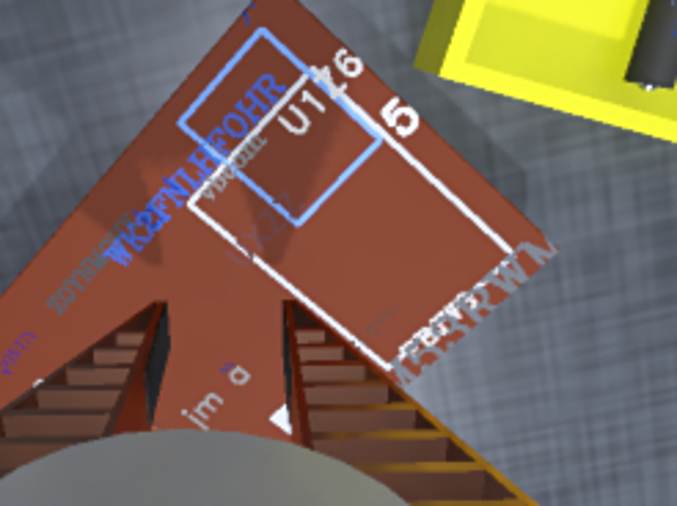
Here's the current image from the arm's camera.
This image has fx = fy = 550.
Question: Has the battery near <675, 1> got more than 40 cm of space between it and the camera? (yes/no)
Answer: No

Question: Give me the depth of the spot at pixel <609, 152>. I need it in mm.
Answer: 211 mm.

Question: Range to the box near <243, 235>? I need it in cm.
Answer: I'd say 17.7 cm.

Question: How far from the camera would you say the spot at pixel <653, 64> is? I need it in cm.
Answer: Close to 18.3 cm.

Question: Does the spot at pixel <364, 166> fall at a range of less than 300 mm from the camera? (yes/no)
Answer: Yes

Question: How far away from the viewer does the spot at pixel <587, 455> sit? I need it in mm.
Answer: 267 mm or so.

